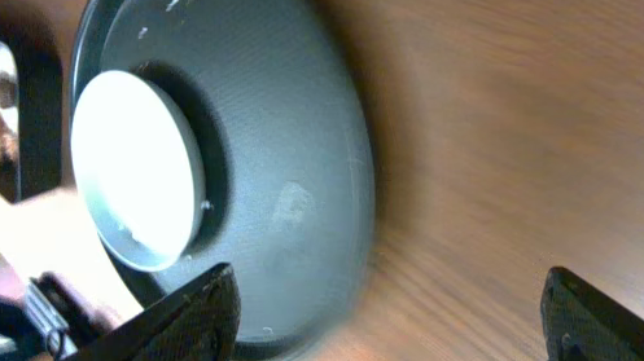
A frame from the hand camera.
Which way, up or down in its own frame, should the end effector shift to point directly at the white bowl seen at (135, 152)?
down
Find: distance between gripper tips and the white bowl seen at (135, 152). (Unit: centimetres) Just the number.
39.7
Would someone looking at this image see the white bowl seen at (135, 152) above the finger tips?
yes
